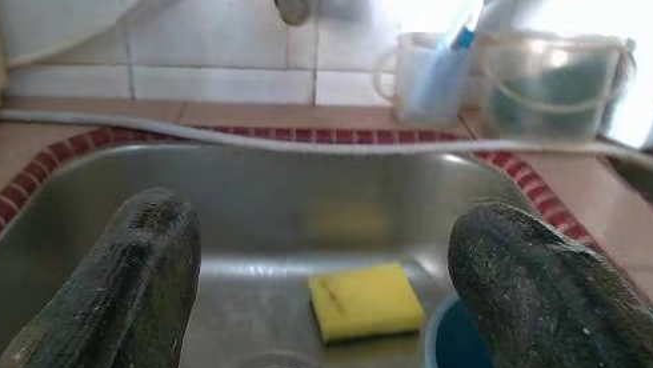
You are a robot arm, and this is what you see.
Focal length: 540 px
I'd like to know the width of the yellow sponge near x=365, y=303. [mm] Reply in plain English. Side to side, the width of the yellow sponge near x=365, y=303 is about 98 mm.
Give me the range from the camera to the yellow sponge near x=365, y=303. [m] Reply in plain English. The yellow sponge near x=365, y=303 lies at roughly 0.494 m from the camera.
